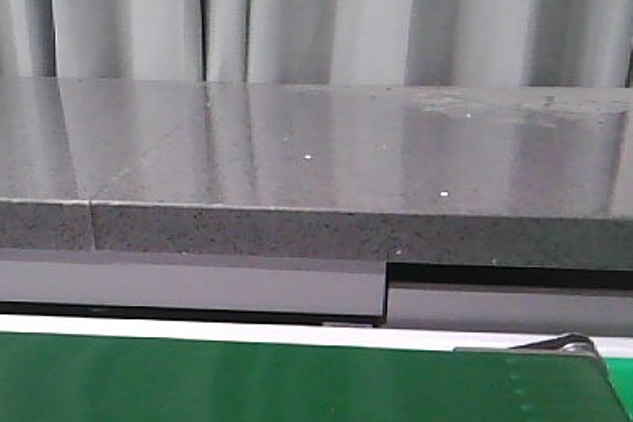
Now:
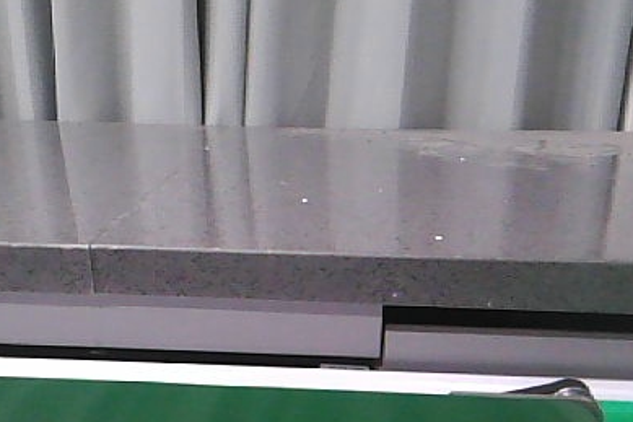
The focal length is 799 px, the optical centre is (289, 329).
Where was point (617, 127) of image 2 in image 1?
[626, 84]
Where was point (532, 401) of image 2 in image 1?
[537, 357]
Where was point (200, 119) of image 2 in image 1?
[202, 76]
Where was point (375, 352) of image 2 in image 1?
[378, 310]
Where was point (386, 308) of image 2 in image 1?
[390, 265]
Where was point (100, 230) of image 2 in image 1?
[100, 186]
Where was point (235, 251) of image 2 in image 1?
[237, 207]
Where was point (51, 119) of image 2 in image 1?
[50, 76]
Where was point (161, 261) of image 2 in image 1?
[163, 217]
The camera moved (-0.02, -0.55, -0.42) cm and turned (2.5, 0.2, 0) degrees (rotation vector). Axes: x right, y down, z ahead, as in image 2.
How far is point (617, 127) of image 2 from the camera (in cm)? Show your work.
In image 1: (626, 84)
Lens distortion: small
With the camera's turn undone = (626, 84) rotated by (-2.5, -0.2, 0) degrees = (619, 122)
Parallax in y = 122 - 127 = -5 px, too small to triangulate
Estimated depth: about 114.6 cm
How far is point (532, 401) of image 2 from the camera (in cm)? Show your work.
In image 1: (537, 357)
Lens distortion: small
With the camera's turn undone = (537, 357) rotated by (-2.5, -0.2, 0) degrees = (535, 392)
Parallax in y = 392 - 401 = -9 px, too small to triangulate
Estimated depth: about 42.6 cm
